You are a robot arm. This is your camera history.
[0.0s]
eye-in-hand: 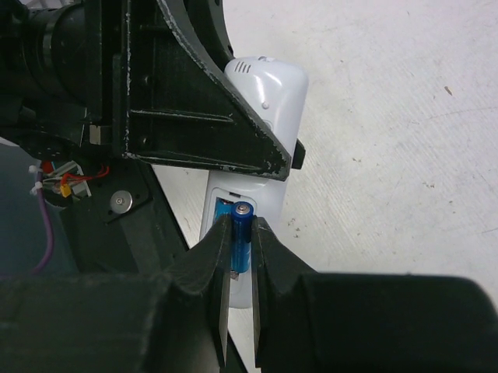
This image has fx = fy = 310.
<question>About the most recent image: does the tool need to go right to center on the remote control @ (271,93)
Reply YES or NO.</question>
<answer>YES</answer>
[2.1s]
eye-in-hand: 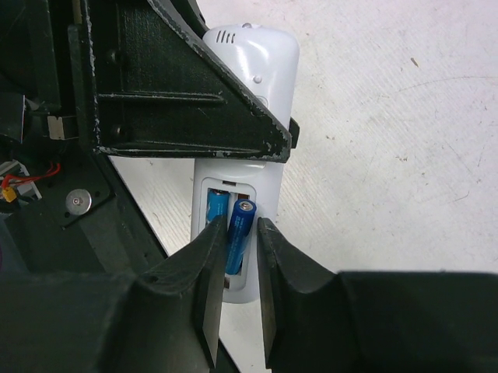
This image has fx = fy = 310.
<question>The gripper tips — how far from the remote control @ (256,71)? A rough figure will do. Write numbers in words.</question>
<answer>seven centimetres</answer>
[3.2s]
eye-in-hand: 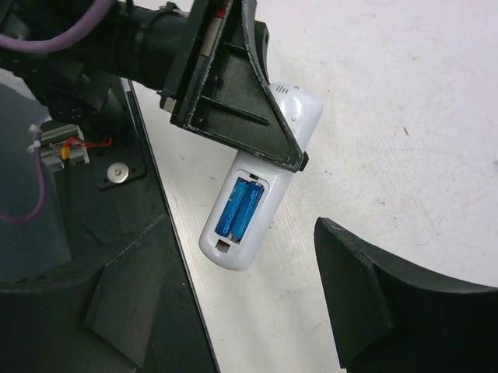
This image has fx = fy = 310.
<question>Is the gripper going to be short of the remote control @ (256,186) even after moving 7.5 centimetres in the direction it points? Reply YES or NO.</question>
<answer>NO</answer>
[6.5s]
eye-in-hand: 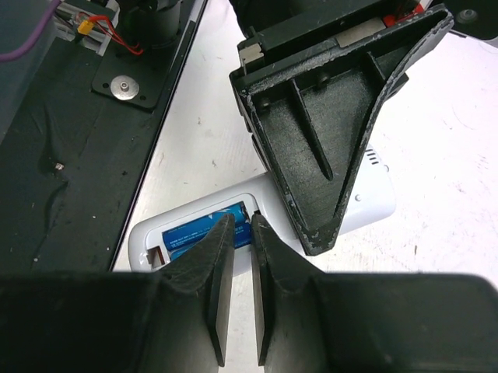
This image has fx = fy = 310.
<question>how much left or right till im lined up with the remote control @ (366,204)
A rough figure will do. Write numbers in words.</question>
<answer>right by six centimetres</answer>
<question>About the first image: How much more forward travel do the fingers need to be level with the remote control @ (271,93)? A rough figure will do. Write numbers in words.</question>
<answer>five centimetres</answer>
